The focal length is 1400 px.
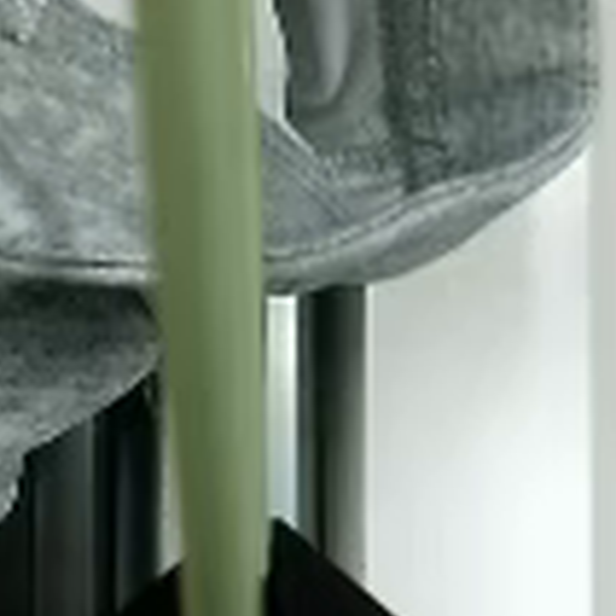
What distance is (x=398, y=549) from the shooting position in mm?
305

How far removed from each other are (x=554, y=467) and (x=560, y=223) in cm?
5.7

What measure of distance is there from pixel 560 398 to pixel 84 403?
12.7 centimetres

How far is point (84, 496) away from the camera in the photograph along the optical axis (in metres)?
0.27

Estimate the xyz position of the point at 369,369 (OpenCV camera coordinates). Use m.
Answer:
(0.013, 0.013, 0.305)

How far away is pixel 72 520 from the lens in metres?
0.27

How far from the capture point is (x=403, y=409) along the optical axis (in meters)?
0.31

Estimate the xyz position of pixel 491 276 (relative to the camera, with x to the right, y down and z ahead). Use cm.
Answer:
(4.1, -0.7, 32.0)

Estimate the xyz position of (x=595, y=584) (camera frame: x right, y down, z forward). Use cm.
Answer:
(6.7, 6.4, 32.8)

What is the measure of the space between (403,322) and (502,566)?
0.06m

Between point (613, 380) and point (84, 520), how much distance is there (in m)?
0.13

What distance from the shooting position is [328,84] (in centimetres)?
27.0

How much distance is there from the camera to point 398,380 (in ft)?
1.01

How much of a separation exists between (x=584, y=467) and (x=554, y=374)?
0.91 inches

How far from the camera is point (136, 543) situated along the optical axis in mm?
278

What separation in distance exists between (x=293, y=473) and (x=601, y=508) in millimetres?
81

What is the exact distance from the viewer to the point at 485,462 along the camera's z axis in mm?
316

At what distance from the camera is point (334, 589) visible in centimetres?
9.2
